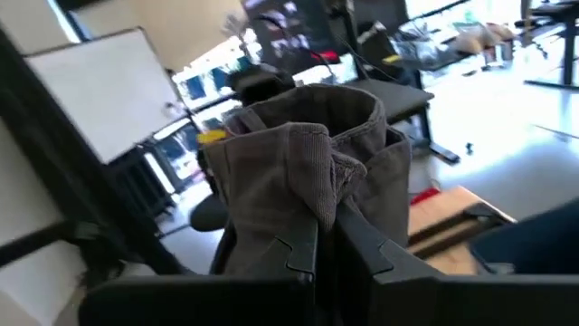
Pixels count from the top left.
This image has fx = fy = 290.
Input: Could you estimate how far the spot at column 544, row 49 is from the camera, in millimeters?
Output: About 3390 millimeters
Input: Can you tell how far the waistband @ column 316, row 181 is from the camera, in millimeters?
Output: About 95 millimeters
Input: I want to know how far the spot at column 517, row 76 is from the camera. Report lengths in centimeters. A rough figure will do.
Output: About 314 centimeters
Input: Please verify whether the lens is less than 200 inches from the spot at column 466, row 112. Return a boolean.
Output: True
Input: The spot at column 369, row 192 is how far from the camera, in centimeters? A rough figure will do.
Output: About 12 centimeters
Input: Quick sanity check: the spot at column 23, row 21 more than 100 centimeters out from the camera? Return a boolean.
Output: True
